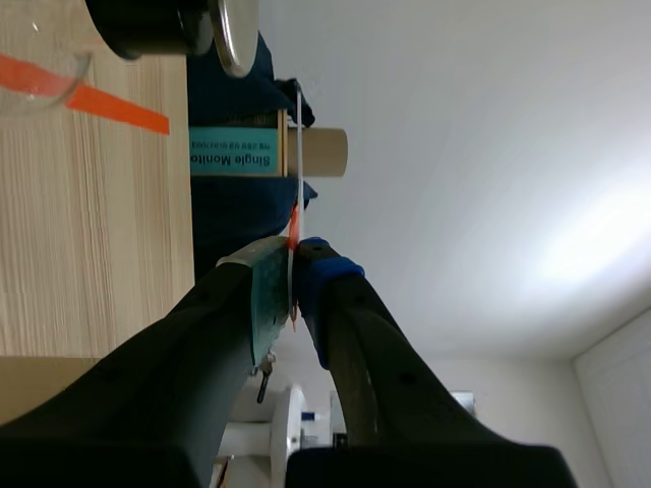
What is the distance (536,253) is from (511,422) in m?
1.267

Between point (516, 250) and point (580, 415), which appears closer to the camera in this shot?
point (516, 250)

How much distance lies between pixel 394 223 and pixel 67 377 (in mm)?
1317

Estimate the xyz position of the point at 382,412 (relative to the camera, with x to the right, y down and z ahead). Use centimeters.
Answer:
(0.8, 2.6, 6.0)

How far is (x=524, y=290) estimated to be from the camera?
1.748 meters

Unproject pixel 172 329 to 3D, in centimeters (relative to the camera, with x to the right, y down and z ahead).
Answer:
(-3.0, 1.7, 7.5)

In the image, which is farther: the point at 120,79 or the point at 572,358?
the point at 572,358

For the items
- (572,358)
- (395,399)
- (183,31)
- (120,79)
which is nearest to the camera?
(395,399)

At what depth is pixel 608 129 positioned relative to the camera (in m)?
1.065

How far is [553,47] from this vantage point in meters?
0.906

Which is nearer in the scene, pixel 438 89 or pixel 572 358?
pixel 438 89

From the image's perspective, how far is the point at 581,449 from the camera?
216.7 centimetres

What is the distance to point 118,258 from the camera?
0.331 m

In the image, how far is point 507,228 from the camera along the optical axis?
4.639ft

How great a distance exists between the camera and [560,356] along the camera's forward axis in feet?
7.613

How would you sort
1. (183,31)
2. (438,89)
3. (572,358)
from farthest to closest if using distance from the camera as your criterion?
1. (572,358)
2. (438,89)
3. (183,31)

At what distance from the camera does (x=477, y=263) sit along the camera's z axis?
1.608 meters

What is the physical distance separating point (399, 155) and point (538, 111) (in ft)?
1.253

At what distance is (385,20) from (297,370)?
214.4cm

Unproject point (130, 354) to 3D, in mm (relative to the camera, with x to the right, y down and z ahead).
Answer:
(-35, 19, 68)

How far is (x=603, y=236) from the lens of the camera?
1.413 meters

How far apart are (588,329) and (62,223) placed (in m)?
2.360

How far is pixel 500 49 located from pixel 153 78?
0.826 meters
